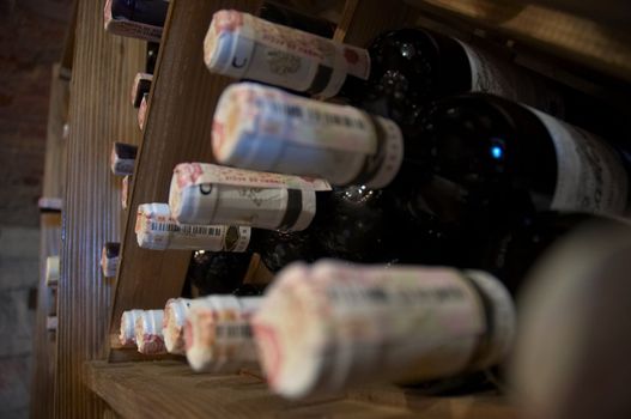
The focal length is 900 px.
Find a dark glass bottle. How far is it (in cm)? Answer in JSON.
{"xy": [432, 162], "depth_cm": 44.5}
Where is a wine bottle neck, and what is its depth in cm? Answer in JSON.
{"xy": [280, 55], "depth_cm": 44.1}
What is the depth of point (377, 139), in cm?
39.8
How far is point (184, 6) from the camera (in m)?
0.571
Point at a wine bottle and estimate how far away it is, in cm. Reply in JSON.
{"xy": [365, 71], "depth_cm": 48.9}
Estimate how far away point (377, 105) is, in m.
0.496
